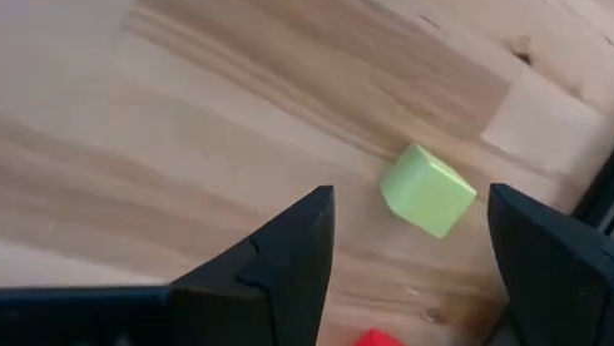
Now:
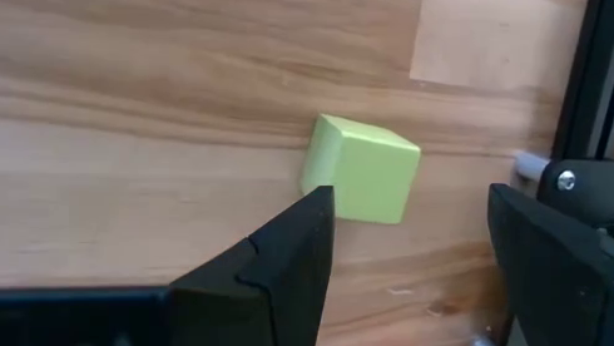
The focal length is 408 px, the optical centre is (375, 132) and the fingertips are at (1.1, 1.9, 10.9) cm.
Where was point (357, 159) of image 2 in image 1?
[433, 184]
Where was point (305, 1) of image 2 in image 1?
[431, 61]
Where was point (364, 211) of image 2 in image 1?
[423, 221]
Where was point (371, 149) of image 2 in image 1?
[445, 181]
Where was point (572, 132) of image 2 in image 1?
[585, 217]
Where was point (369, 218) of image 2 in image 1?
[423, 227]
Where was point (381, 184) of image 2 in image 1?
[442, 207]
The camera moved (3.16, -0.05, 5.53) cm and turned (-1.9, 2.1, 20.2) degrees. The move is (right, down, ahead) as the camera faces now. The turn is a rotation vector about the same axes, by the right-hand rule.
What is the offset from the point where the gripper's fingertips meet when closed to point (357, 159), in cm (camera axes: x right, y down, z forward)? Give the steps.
In image 1: (433, 184)
Lens distortion: small
With the camera's turn undone = (433, 184) rotated by (1.9, -2.1, -20.2) degrees = (430, 150)
Parallax in x = 430 − 357 = 73 px
Pixels from centre = 430 − 375 = 55 px
Depth = (focal length × move right − pixels from centre × move ahead) ÷ parallax = (408 × 3.16 − 55 × 5.53) ÷ 73 = (1289.28 − 304.15) ÷ 73 = 985.13 ÷ 73 = 13.5 cm
Right of the camera = (x − centre x) × depth ÷ focal length = (357 − 375) × 13.5 ÷ 408 = -0.6 cm
Down from the camera = (y − centre y) × depth ÷ focal length = (159 − 132) × 13.5 ÷ 408 = 0.9 cm
Offset = (right, down, depth) − fingertips = (-0.6, 0.9, 13.5) − (1.1, 1.9, 10.9) = (-1.7, -1.0, 2.6) cm
Is that point where the fingertips would close? no
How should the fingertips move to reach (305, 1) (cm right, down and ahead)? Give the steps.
In image 1: (431, 61)
Lens distortion: small
With the camera's turn undone = (431, 61) rotated by (1.9, -2.1, -20.2) degrees = (386, 35)
Parallax in x = 386 − 305 = 81 px
Pixels from centre = 386 − 375 = 11 px
Depth = (focal length × move right − pixels from centre × move ahead) ÷ parallax = (408 × 3.16 − 11 × 5.53) ÷ 81 = (1289.28 − 60.83) ÷ 81 = 1228.45 ÷ 81 = 15.2 cm
Right of the camera = (x − centre x) × depth ÷ focal length = (305 − 375) × 15.2 ÷ 408 = -2.6 cm
Down from the camera = (y − centre y) × depth ÷ focal length = (1 − 132) × 15.2 ÷ 408 = -4.9 cm
Offset = (right, down, depth) − fingertips = (-2.6, -4.9, 15.2) − (1.1, 1.9, 10.9) = (-3.7, -6.8, 4.3) cm
Is that point where the fingertips would close? no
